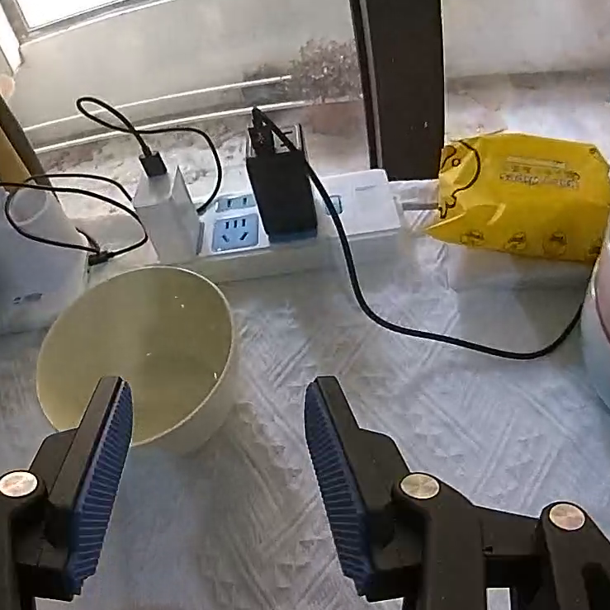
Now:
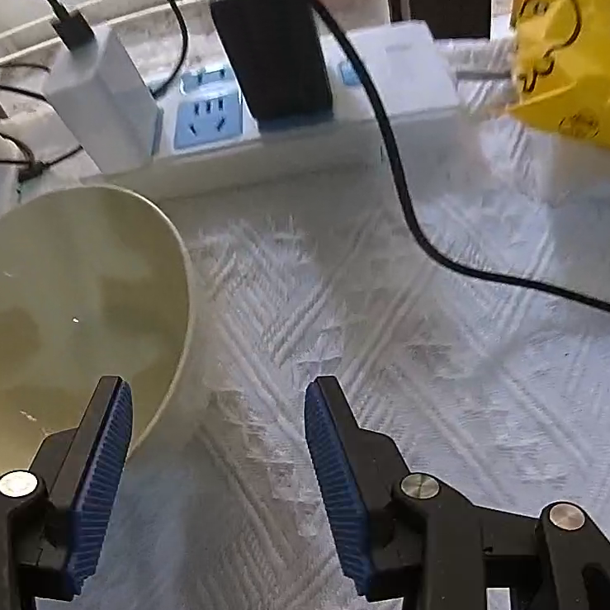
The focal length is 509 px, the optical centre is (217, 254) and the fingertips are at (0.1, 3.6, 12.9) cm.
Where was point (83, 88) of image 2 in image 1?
[160, 207]
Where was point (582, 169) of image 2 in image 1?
[481, 266]
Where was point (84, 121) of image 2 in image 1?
[158, 228]
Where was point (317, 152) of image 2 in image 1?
[306, 257]
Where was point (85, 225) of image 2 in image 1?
[163, 295]
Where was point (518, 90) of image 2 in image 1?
[438, 217]
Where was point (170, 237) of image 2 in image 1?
[222, 304]
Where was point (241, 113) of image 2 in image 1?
[258, 230]
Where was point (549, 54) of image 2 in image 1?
[454, 194]
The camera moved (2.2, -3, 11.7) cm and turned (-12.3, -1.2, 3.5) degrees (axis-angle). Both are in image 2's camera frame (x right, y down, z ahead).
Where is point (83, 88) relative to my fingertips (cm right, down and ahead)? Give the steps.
Same point in image 1: (160, 207)
Lens distortion: too large to triangulate
Depth by eye ≈ 20.0 cm
Right of the camera ≈ -5.6 cm
Down from the camera ≈ -6.9 cm
Offset = (right, down, depth) - fingertips = (-5.6, -6.9, 20.0) - (0.1, 3.6, 12.9) = (-5.7, -10.5, 7.1) cm
Is that point where the fingertips would close? no
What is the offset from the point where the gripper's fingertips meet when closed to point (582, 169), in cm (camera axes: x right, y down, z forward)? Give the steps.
Same point in image 1: (481, 266)
Lens distortion: too large to triangulate
Depth by eye ≈ 16.8 cm
Right of the camera ≈ 15.0 cm
Down from the camera ≈ -3.5 cm
Offset = (right, down, depth) - fingertips = (15.0, -3.5, 16.8) - (0.1, 3.6, 12.9) = (14.9, -7.1, 3.9) cm
Is that point where the fingertips would close? no
